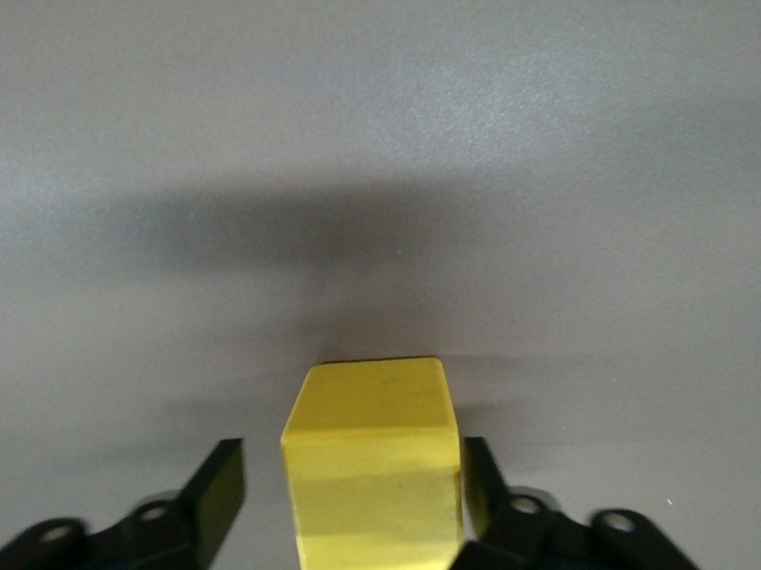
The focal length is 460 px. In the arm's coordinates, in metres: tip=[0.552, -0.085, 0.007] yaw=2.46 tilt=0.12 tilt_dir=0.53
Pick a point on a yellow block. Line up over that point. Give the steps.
Yellow block: pixel (373, 469)
Spot straight below the gripper: (353, 454)
Gap right in the picture ≈ 0.010 m
Gap up in the picture ≈ 0.012 m (measured in the arm's xy plane; from this camera angle, the point appears below the landing spot)
Picture right, in the arm's axes = (cos(yaw), sin(yaw)) = (cos(2.46), sin(2.46)) = (-0.777, 0.630)
Picture up, in the arm's axes = (-sin(yaw), cos(yaw)) = (-0.630, -0.777)
Move = gap right · picture right + gap up · picture up = 0.010 · (-0.777, 0.630) + 0.012 · (-0.630, -0.777) = (-0.015, -0.003) m
Goal = tip + move = (0.552, -0.085) + (-0.015, -0.003) = (0.537, -0.088) m
Distance to move = √((-0.015)² + (-0.003)²) = 0.015 m
Lined up already (within 0.02 m)? 0.015 < 0.02, so yes
